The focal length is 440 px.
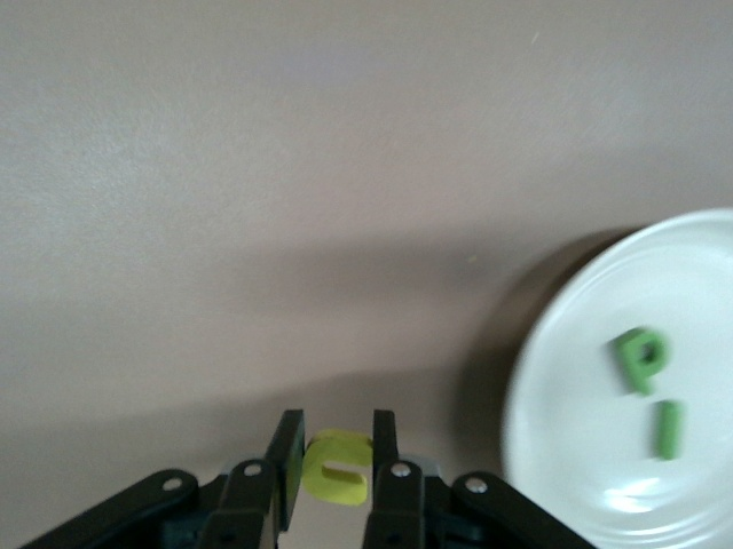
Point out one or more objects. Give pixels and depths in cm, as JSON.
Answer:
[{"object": "beige plate", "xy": [596, 459], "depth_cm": 23.1}]

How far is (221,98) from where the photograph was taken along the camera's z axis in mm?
192

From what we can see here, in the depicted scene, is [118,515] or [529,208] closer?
[118,515]

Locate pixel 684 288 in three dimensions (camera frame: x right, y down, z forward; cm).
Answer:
(16.0, 0.6, 22.3)

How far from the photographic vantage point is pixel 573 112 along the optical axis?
211 mm

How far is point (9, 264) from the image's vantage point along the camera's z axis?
0.624 ft

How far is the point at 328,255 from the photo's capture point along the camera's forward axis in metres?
0.20

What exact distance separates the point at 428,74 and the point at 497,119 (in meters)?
0.04

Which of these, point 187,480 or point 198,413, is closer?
point 187,480

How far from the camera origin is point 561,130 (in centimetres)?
21.1

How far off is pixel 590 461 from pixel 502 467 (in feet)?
0.15

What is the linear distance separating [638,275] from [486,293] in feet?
0.25

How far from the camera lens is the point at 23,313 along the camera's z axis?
0.19 m

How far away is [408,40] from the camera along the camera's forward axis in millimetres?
198

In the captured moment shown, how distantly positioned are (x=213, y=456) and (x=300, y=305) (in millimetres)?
85

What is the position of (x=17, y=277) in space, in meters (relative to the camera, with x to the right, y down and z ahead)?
(-0.153, 0.000, 0.191)

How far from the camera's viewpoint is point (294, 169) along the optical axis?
19.9cm

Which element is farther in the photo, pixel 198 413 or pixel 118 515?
pixel 198 413
